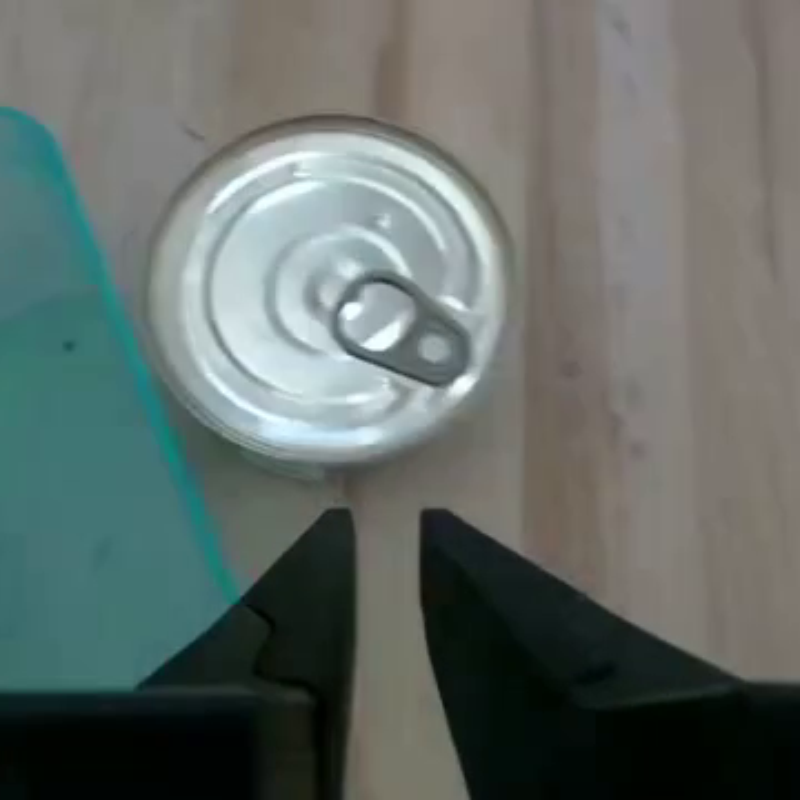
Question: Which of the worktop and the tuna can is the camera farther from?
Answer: worktop

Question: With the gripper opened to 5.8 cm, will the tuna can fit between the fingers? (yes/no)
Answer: no

